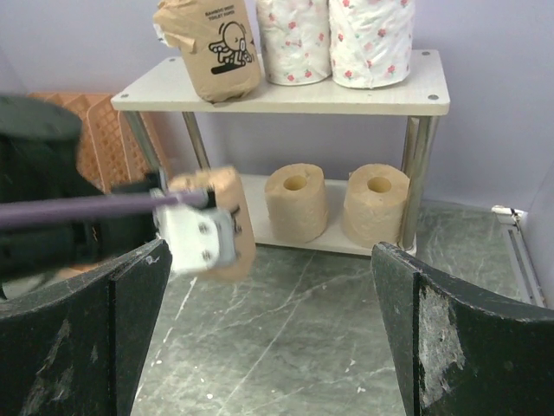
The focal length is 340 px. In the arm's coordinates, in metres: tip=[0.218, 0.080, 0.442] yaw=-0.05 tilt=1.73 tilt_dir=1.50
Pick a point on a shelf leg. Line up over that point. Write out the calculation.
Shelf leg: pixel (428, 123)
Going straight down, the gripper lands: below the picture
Error right in the picture: about 0.176 m
Error up in the picture: about 0.299 m
Picture right, in the arm's axes = (cos(yaw), sin(yaw)) = (cos(-0.05), sin(-0.05)) = (0.999, -0.050)
Picture up, in the arm's axes = (-sin(yaw), cos(yaw)) = (0.050, 0.999)
Move = error right * picture right + error up * picture up = 0.176 * (0.999, -0.050) + 0.299 * (0.050, 0.999) = (0.191, 0.290) m
Goal = tip + move = (0.218, 0.080) + (0.191, 0.290) = (0.409, 0.370) m
Distance to move = sqrt(0.191^2 + 0.290^2) = 0.347 m
Already lined up (within 0.02 m)? 0.347 >= 0.02, so no
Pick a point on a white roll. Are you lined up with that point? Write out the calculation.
White roll: pixel (370, 29)
Going straight down, the gripper lands: below the picture
Error right in the picture: about 0.106 m
Error up in the picture: about 0.347 m
Picture right, in the arm's axes = (cos(yaw), sin(yaw)) = (cos(-0.05), sin(-0.05)) = (0.999, -0.050)
Picture up, in the arm's axes = (-sin(yaw), cos(yaw)) = (0.050, 0.999)
Move = error right * picture right + error up * picture up = 0.106 * (0.999, -0.050) + 0.347 * (0.050, 0.999) = (0.123, 0.341) m
Goal = tip + move = (0.218, 0.080) + (0.123, 0.341) = (0.341, 0.421) m
Distance to move = sqrt(0.123^2 + 0.341^2) = 0.363 m
Lined up (within 0.02 m)? 0.363 >= 0.02, so no
